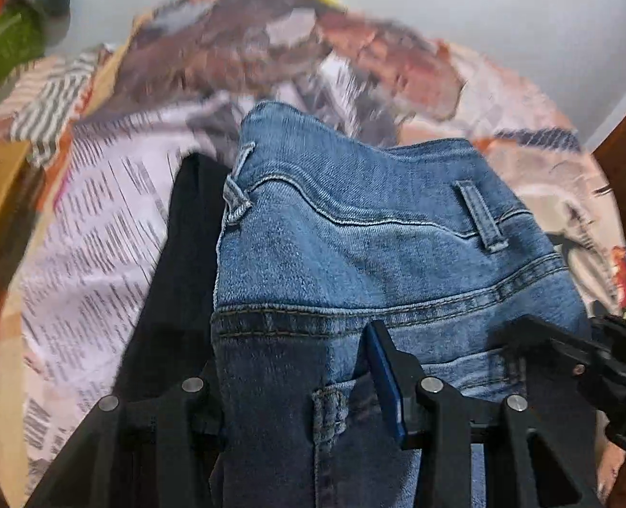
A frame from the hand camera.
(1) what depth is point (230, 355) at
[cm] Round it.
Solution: 8 centimetres
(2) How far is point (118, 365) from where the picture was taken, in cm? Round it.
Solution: 13 centimetres
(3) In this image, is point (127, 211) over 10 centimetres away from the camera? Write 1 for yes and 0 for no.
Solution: 1
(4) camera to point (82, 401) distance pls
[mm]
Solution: 115 millimetres
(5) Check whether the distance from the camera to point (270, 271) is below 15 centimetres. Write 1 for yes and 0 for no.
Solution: 1
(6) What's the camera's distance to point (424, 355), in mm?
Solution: 114 millimetres
